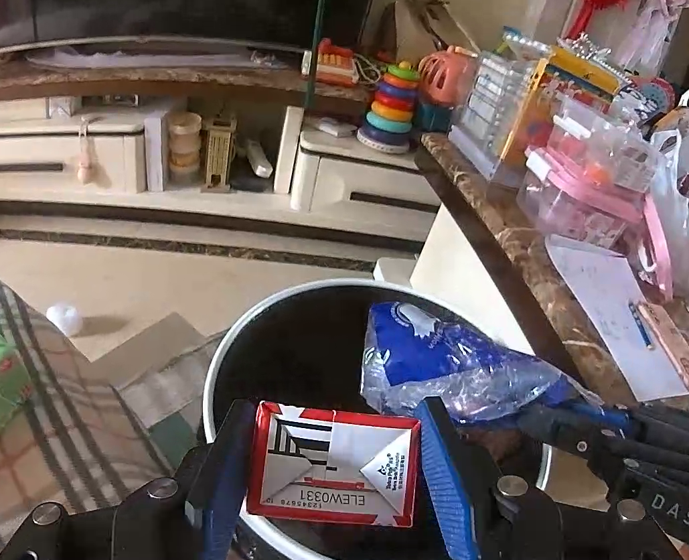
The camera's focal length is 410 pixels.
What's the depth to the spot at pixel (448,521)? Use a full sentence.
The camera depth at the spot at pixel (448,521) is 0.08 metres.

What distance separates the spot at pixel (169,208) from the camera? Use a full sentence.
In this image, the depth of the spot at pixel (169,208) is roughly 0.99 metres.

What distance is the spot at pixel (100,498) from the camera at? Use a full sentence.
From where the picture was taken, the spot at pixel (100,498) is about 0.15 metres away.

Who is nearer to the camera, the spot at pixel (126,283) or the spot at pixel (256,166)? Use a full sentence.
In the comparison between the spot at pixel (126,283) and the spot at pixel (256,166), the closer to the camera is the spot at pixel (126,283).

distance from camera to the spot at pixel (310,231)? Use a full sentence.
The camera sees the spot at pixel (310,231) at a depth of 1.10 metres.

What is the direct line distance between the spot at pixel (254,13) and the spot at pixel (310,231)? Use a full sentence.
Between the spot at pixel (254,13) and the spot at pixel (310,231), the distance is 0.59 metres.

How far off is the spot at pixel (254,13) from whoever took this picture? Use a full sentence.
Measured from the camera, the spot at pixel (254,13) is 0.86 metres away.

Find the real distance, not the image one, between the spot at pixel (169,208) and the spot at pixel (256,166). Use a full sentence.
The spot at pixel (169,208) and the spot at pixel (256,166) are 0.25 metres apart.

